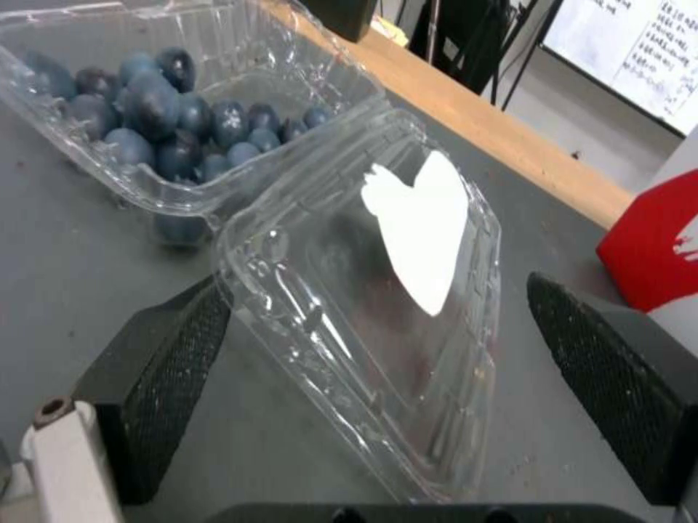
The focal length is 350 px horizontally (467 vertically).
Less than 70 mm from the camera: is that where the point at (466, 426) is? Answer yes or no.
no
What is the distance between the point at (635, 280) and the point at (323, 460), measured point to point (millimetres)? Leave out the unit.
274
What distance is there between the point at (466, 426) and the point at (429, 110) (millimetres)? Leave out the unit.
324
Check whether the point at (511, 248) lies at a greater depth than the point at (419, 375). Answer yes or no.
yes
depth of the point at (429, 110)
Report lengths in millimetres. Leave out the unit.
406
